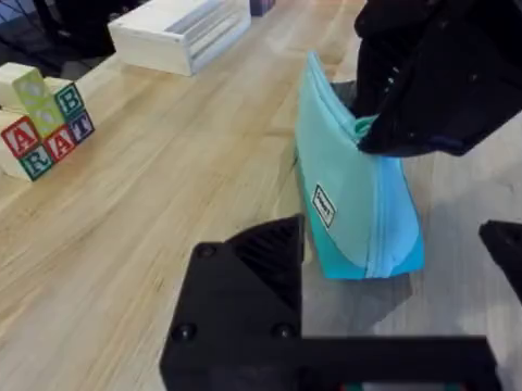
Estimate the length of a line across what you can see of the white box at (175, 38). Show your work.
Actual span: about 17.6 cm
Edge pixels: (112, 38), (237, 38)
Apparent span = 237 - 112 = 125 px
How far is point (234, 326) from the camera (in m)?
0.125
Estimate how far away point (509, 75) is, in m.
0.152
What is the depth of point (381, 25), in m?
0.197
